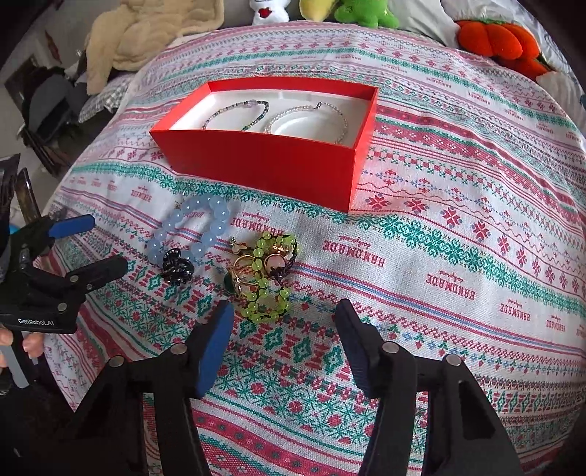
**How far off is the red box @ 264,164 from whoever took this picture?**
14.4 centimetres from the camera.

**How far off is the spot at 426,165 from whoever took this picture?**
15.9 centimetres from the camera.

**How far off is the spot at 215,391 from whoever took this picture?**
10.1 centimetres from the camera.

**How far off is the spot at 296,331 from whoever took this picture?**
12.4 centimetres from the camera.

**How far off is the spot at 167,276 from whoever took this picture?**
14.4 centimetres from the camera.

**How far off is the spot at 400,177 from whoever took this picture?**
16.0 centimetres from the camera.

